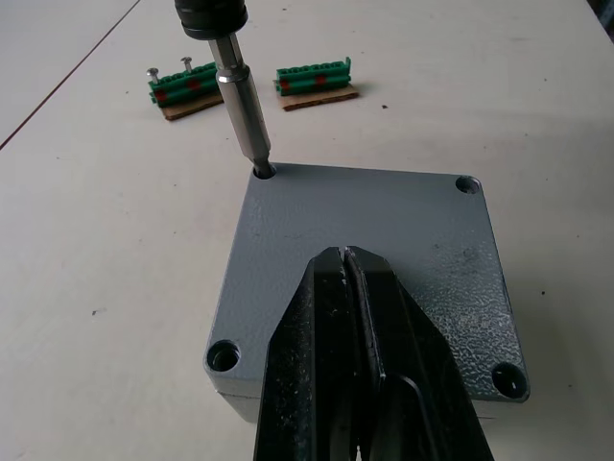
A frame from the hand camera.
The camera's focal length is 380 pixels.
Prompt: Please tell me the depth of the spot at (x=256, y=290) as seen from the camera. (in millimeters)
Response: It's about 100mm away.

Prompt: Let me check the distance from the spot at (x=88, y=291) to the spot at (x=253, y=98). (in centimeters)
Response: Close to 12cm.

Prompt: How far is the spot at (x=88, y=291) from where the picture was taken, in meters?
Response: I'd say 0.16m.

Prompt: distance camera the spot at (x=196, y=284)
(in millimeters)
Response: Maybe 165mm.

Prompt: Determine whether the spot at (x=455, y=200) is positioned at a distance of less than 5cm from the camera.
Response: no

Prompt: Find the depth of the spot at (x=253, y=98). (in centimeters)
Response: The camera is 10cm from the spot at (x=253, y=98).

